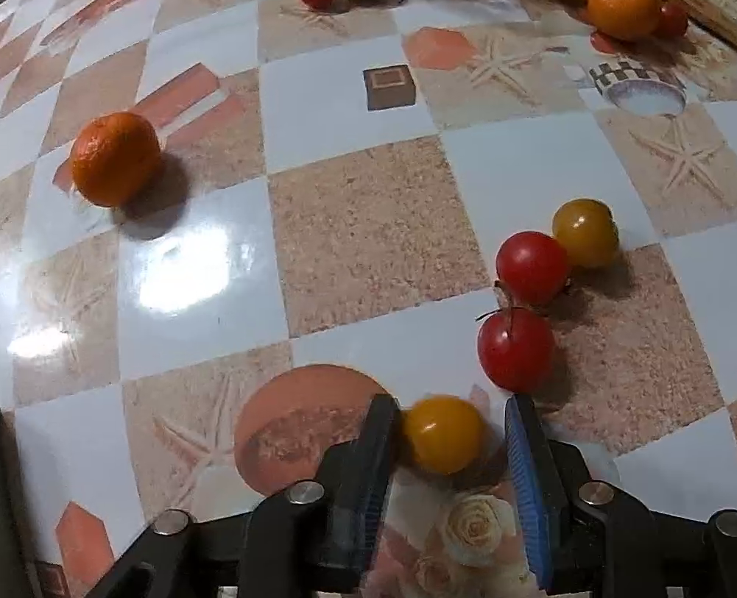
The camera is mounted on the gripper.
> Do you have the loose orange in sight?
yes
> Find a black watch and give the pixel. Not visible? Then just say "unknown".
unknown
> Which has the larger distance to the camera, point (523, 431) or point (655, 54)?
point (655, 54)
